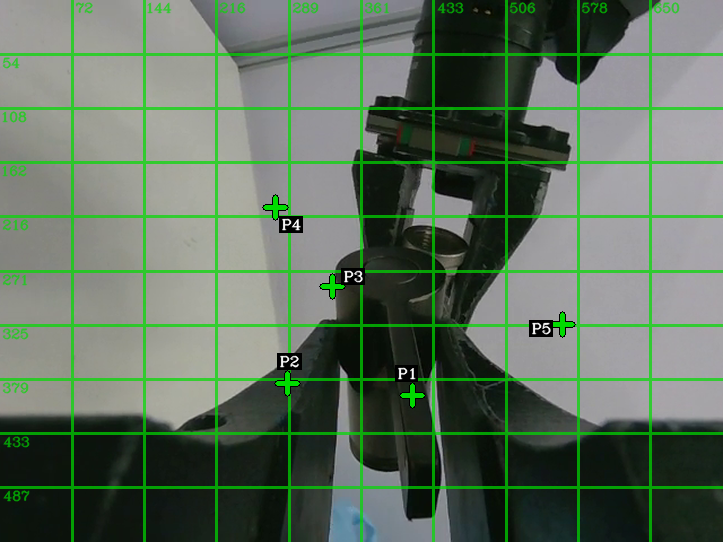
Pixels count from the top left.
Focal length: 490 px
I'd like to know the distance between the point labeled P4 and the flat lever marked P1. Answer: 27.8 inches
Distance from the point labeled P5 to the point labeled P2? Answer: 27.2 inches
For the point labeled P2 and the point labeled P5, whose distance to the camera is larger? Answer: The point labeled P5
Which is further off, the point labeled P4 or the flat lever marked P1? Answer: The point labeled P4
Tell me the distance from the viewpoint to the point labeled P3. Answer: 29.7 inches
